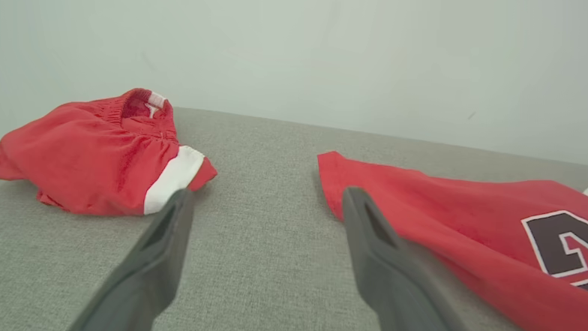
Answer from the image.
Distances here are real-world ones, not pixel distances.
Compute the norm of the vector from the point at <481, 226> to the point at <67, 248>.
0.306 meters.

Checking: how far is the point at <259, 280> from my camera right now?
0.237 meters.

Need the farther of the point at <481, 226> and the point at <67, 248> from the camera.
The point at <481, 226>.

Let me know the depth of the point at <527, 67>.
0.618 meters.

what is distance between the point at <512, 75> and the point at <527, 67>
0.024 meters.

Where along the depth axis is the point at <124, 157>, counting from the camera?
0.273 meters.

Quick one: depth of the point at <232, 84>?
0.651 meters.

